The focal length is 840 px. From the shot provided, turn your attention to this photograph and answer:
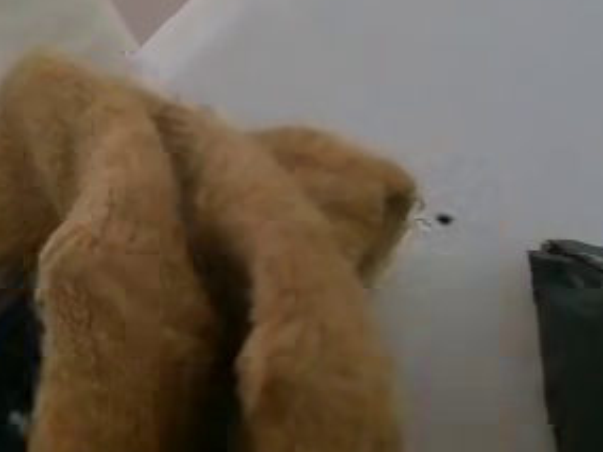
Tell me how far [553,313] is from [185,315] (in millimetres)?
43

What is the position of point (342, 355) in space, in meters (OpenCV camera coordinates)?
(0.003, 0.009, 0.061)

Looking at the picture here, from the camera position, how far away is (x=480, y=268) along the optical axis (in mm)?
109

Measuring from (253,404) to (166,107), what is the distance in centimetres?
4.0

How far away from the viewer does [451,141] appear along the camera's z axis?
120 mm

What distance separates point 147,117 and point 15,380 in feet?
0.100

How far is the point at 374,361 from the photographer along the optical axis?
6.3 cm

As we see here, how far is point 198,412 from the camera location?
0.210 feet

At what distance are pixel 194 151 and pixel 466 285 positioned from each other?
4.2cm

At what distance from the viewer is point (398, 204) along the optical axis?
0.097 m

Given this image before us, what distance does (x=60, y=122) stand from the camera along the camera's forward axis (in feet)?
0.301

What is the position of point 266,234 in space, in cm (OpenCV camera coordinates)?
(-0.3, 0.1, 7.1)

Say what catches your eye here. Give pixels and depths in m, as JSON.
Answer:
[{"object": "mustard-yellow sock", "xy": [187, 317], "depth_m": 0.068}]

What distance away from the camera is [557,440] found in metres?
0.089

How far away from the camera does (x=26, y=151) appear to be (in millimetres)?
93
